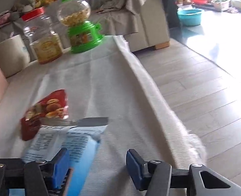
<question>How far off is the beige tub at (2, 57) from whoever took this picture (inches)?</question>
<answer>It's about 17.5 inches away.</answer>
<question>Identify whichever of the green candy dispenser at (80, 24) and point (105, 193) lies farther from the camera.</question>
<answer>That would be the green candy dispenser at (80, 24).</answer>
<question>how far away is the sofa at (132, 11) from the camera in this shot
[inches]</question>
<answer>Its depth is about 58.0 inches.</answer>
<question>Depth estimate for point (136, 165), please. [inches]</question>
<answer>Its depth is about 4.1 inches.</answer>
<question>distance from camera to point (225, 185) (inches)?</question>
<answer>2.7 inches or so.</answer>
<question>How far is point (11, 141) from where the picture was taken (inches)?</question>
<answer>Depth: 9.1 inches.</answer>
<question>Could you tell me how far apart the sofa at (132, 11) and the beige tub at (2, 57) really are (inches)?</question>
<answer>About 49.9 inches, straight-line.</answer>
